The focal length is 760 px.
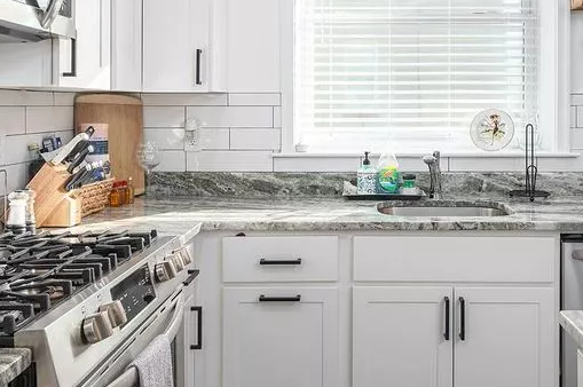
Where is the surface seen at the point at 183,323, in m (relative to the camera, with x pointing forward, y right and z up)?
(2.40, -0.32, -0.39)

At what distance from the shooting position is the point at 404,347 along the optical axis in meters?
2.68

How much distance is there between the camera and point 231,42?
10.7 feet

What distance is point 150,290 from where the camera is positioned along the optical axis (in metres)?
2.02

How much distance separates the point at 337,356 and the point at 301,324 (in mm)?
168

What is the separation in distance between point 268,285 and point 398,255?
0.46m

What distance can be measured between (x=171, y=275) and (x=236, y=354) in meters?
0.70

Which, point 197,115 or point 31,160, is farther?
point 197,115

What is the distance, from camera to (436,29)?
3.30 m

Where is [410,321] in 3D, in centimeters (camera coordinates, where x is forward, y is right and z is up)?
(267, 42, -44)

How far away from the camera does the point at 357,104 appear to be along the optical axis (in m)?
3.37

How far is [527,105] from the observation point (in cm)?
329

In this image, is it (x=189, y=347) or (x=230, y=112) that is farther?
(x=230, y=112)

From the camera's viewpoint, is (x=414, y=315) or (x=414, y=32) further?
(x=414, y=32)

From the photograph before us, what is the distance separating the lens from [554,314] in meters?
2.61

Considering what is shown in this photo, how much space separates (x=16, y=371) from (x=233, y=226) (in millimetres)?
1372

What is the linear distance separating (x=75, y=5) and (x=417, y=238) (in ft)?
4.41

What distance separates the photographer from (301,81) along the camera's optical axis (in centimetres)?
337

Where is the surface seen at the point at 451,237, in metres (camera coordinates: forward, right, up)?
(2.61, 0.56, -0.15)

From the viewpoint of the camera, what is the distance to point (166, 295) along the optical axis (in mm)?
2179

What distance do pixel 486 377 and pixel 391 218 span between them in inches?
25.5
